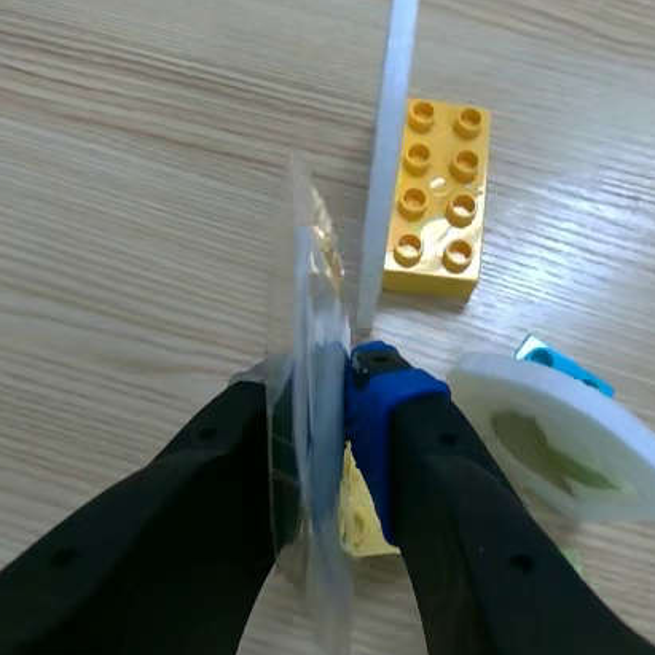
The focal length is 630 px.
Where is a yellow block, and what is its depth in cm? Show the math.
Pixel: (435, 227)
Endpoints: (429, 294), (450, 104)
Size in the image = √((450 − 429)² + (294 − 104)²) = 191 px
True size ≈ 6.6 cm
Depth = focal length × true size ÷ size in the image = 630 × 6.6 ÷ 191 = 21.8 cm
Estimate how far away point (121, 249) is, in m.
0.224
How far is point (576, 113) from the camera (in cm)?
24.5
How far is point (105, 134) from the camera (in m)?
0.234
